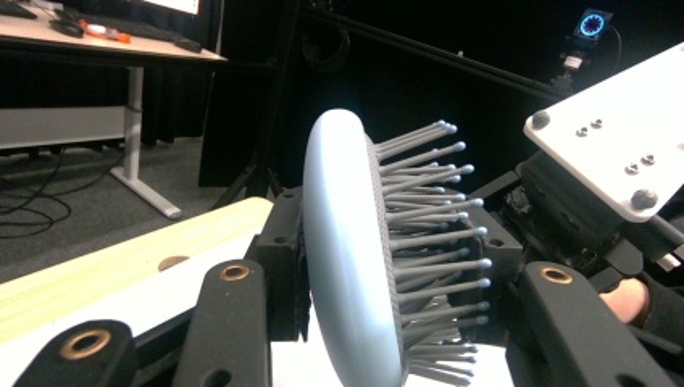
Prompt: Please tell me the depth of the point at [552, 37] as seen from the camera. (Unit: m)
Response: 1.05 m

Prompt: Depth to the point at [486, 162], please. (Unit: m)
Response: 1.21 m

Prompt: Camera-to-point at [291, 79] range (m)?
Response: 1.47 m

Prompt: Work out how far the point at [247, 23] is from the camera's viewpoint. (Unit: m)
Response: 1.34 m

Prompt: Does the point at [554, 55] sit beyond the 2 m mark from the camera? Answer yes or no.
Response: no

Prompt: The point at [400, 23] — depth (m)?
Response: 1.28 m

